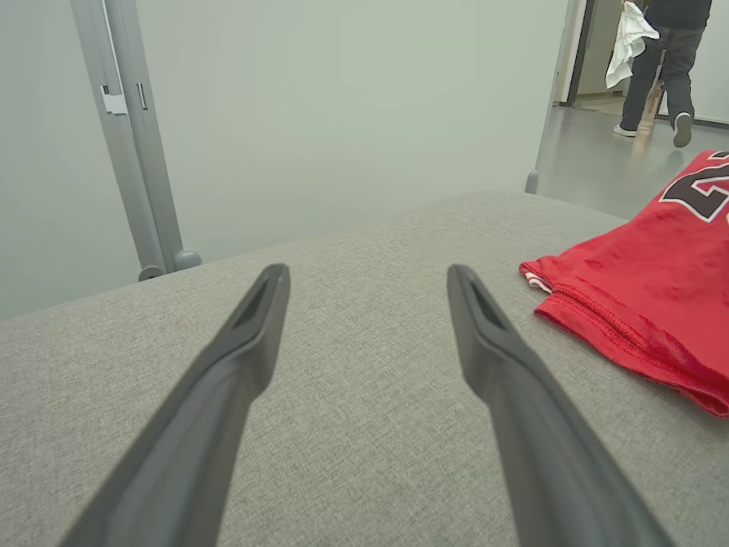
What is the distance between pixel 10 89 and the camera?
43.7 cm

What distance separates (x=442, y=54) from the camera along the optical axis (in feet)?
2.611

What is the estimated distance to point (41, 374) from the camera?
22.9 centimetres

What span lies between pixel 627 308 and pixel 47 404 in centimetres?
35.6

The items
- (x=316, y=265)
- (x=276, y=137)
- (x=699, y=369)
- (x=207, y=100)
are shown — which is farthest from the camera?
(x=276, y=137)

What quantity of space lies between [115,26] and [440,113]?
0.619 metres

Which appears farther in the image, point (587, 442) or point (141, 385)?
point (141, 385)

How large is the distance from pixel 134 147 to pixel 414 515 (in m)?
0.587

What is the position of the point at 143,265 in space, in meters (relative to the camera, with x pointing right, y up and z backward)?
(-0.350, 0.013, -0.619)

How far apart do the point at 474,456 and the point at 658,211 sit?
0.816ft

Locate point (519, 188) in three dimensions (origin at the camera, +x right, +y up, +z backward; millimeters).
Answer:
(447, 247, -1141)

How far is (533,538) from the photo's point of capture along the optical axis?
0.059 meters

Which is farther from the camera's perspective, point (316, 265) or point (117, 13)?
point (117, 13)

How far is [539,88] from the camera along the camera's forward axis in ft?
3.314

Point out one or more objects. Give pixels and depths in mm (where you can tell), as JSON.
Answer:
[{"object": "grey metal post", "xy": [123, 129], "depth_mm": 528}, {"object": "garment", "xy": [716, 292], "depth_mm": 265}, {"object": "person", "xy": [665, 41]}]

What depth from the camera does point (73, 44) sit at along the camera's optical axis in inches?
17.93

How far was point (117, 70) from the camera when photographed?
0.498 metres

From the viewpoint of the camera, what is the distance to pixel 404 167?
864 millimetres
